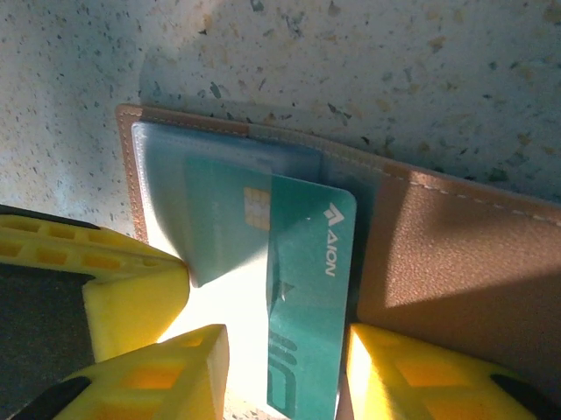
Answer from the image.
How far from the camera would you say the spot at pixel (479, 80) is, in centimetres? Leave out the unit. 6.5
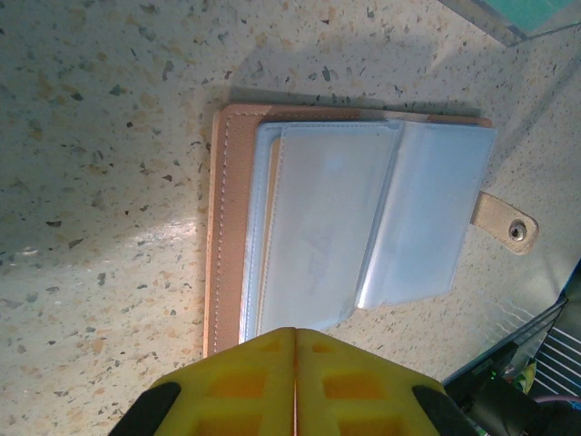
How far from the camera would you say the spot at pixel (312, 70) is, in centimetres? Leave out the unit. 11.7
